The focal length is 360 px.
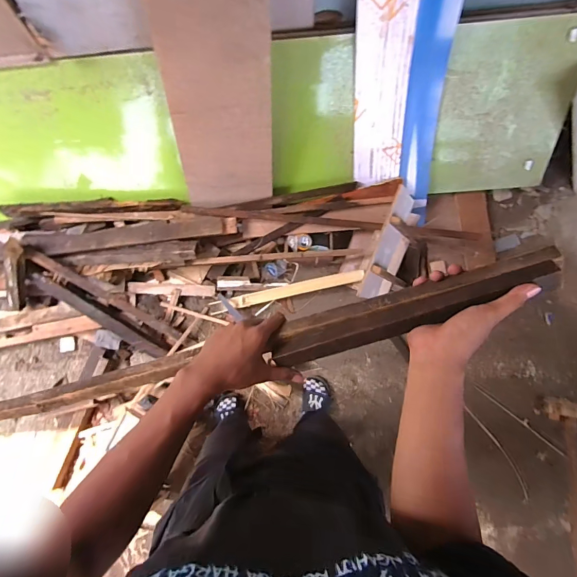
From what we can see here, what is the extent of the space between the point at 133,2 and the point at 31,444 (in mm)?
1674

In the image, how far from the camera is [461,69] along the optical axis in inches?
49.06

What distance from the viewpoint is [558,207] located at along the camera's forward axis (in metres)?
1.54

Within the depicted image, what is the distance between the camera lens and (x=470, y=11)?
49.60 inches

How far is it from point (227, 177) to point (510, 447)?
1.56 m

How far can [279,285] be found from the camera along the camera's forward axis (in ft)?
5.12

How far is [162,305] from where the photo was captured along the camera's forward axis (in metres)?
1.60

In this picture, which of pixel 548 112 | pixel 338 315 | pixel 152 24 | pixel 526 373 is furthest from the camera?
pixel 526 373

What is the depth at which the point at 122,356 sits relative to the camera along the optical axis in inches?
61.39

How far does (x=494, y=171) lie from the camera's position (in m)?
1.46

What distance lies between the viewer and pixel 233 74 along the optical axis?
3.698 ft

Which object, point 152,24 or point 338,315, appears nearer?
point 338,315

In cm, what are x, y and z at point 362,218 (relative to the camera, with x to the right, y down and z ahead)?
(27.8, -26.4, 137.7)

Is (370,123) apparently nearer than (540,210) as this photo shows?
Yes

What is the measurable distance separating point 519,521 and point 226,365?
5.109ft

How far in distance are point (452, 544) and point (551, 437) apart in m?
1.44

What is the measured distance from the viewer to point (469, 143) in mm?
1397

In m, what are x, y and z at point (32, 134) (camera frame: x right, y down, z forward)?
(-1.007, -0.604, 1.446)

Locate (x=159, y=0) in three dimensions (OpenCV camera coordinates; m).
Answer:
(-0.335, -0.750, 0.964)

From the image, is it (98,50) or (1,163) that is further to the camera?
(1,163)

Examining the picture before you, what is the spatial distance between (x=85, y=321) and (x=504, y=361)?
5.643 ft

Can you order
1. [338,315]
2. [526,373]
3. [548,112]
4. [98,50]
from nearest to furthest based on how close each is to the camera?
[338,315]
[98,50]
[548,112]
[526,373]

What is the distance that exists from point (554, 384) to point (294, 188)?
130.3 cm
